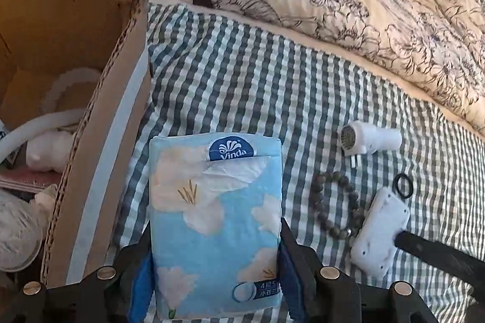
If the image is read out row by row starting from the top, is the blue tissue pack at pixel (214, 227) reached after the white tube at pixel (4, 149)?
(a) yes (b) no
(a)
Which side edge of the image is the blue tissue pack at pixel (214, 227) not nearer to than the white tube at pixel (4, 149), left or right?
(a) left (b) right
(a)
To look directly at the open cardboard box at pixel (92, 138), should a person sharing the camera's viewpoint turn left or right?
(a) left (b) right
(a)
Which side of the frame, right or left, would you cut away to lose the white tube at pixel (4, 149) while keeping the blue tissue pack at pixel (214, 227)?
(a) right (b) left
(b)
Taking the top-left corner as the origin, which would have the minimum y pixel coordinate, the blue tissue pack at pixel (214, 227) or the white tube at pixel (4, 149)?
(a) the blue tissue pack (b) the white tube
(b)
